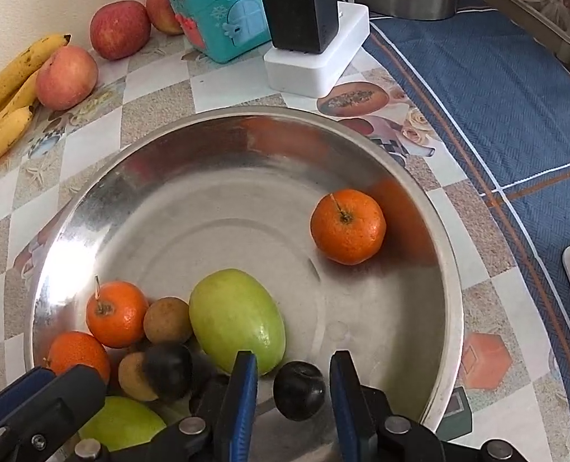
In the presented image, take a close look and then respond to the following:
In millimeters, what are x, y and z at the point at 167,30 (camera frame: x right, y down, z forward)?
(-128, -227, 319)

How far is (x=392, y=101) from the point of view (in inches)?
9.01

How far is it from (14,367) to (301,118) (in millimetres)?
262

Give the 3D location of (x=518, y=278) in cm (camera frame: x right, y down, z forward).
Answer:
(12.9, 2.2, 15.6)

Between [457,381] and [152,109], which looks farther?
[152,109]

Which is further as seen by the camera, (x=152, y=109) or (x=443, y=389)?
(x=152, y=109)

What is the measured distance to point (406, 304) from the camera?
15.3 cm

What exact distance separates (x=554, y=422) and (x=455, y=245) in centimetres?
11.5

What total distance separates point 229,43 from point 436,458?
0.307 metres

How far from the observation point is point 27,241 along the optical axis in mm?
228

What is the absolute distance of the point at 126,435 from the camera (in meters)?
0.123

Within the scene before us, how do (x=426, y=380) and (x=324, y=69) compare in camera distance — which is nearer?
(x=426, y=380)

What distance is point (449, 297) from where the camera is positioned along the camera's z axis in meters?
0.129

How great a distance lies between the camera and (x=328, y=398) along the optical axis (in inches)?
5.78

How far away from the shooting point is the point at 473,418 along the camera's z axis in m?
0.129

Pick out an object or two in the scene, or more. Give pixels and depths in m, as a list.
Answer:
- white block (307, 71): 0.222 m
- steel bowl (236, 153): 0.209 m

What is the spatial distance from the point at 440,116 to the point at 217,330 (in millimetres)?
202

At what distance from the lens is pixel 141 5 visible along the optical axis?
0.307 m
